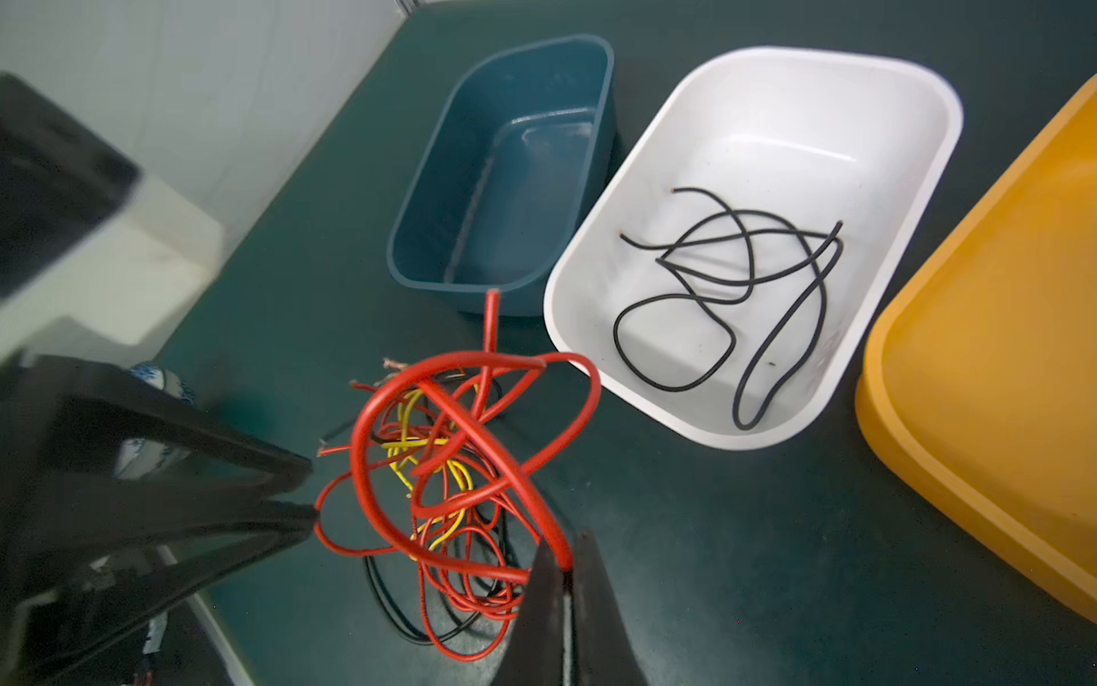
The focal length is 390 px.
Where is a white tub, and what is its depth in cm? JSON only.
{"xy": [817, 136], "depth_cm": 28.0}
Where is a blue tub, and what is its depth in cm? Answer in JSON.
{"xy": [508, 182], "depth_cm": 39.2}
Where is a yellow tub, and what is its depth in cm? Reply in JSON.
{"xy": [977, 389], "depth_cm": 20.6}
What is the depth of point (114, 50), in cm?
41.9
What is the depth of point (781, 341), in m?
0.247
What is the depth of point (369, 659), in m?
0.258
